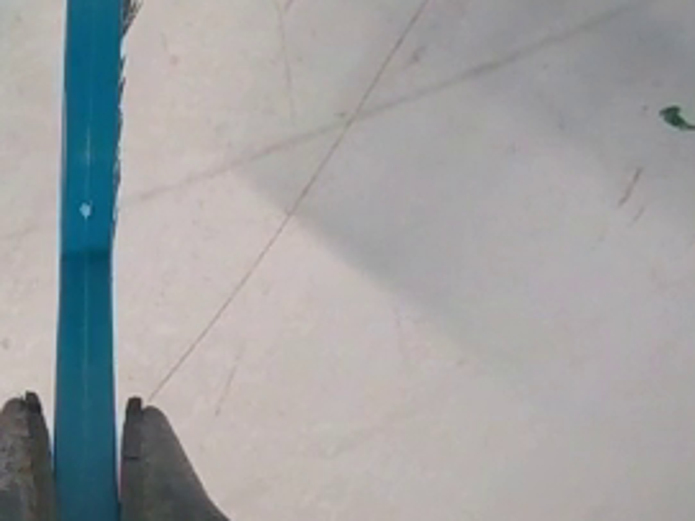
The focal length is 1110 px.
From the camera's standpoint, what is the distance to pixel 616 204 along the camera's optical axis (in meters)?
0.28

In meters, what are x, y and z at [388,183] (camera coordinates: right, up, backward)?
(0.009, 0.020, -0.295)

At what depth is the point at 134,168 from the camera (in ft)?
1.04

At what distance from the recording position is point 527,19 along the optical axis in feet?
0.94

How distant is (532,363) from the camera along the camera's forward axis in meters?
0.28

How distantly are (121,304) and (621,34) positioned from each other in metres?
0.15

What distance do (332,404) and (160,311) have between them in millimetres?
56

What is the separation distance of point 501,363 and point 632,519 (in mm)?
46

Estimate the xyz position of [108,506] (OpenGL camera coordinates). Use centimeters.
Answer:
(-2.2, -2.3, -10.1)

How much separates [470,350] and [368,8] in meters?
0.09

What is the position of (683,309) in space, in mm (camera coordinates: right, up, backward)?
(74, -12, -275)

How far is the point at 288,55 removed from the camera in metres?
0.30

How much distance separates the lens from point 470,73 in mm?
291

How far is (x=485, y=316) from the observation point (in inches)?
11.29

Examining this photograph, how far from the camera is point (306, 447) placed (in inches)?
11.73

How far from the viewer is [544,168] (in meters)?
0.28

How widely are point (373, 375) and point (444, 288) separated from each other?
0.03 metres

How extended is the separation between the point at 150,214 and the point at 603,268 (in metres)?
0.12
